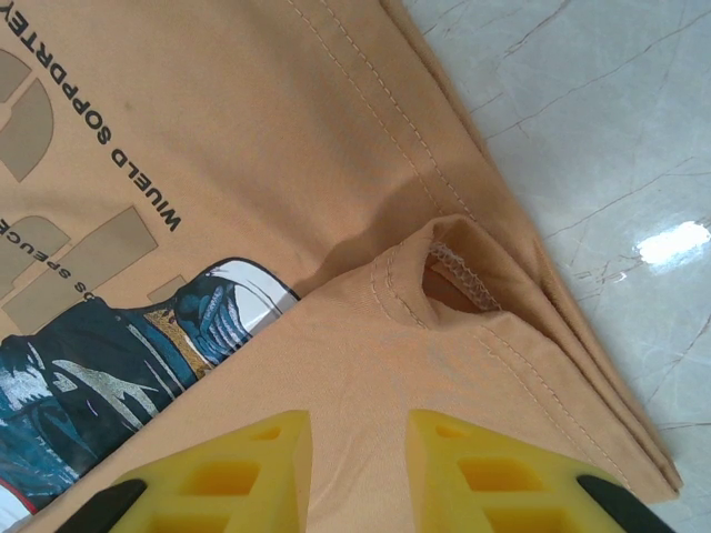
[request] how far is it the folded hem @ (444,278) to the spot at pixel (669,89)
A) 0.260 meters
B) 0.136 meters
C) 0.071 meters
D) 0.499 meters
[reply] C
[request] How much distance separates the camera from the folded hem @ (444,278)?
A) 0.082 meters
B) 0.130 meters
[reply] B
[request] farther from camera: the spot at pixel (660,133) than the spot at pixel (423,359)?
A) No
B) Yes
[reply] A
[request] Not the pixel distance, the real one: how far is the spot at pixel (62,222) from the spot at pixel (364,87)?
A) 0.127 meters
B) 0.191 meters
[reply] A
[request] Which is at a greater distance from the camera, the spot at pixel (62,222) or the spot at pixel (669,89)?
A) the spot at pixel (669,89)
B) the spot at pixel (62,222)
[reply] B
